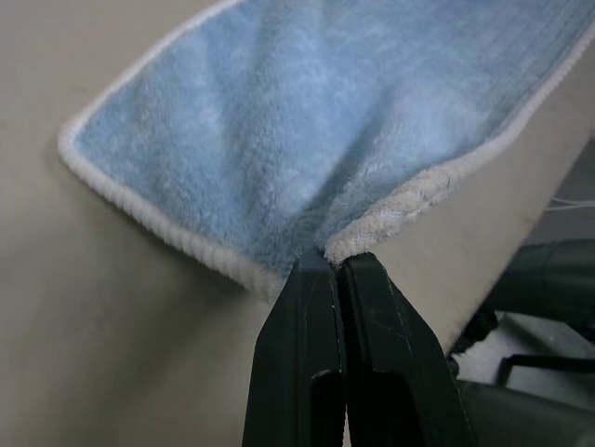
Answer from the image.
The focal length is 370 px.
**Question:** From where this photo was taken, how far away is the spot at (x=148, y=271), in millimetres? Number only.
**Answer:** 148

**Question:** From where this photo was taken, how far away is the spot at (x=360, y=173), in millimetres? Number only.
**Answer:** 121

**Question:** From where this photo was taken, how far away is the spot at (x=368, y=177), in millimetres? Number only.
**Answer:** 119

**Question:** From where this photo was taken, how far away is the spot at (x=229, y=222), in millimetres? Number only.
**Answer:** 125

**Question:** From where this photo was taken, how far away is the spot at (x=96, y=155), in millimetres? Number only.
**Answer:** 153

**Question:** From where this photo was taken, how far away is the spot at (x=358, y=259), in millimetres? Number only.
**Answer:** 81

